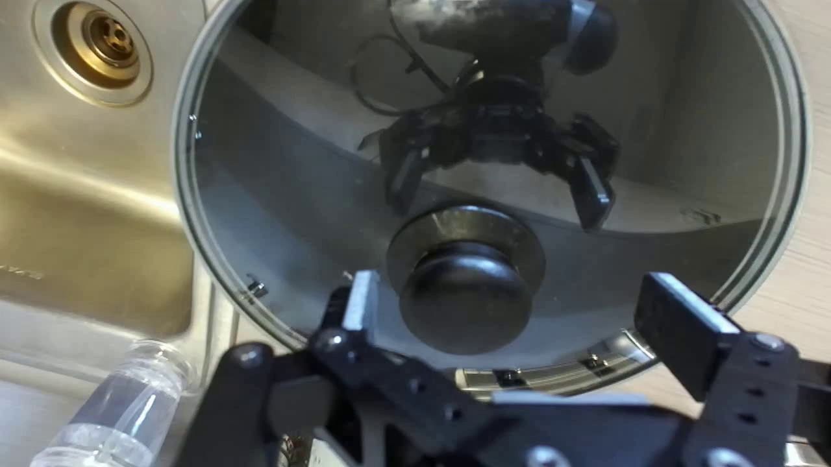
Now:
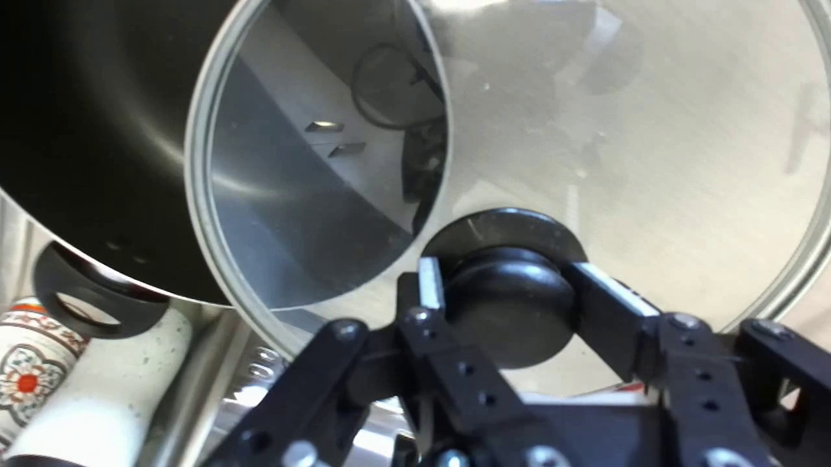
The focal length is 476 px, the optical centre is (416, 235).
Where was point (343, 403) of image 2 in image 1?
on the gripper
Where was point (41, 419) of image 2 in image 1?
out of view
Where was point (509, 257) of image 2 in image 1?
moved
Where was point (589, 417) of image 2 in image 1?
on the gripper
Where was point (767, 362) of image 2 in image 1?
on the gripper
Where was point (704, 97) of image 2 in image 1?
out of view
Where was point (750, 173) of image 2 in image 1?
out of view
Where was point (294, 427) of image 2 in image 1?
on the gripper
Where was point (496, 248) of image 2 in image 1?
moved
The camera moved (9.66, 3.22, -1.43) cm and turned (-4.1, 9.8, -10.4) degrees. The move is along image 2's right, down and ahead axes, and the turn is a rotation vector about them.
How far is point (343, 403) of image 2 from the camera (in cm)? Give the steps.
Same point in image 1: it moves with the camera, so can't triangulate
Estimated depth ≈ 11.1 cm
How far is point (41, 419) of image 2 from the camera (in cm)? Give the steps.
Same point in image 1: out of view, so can't triangulate
Estimated depth ≈ 35.4 cm
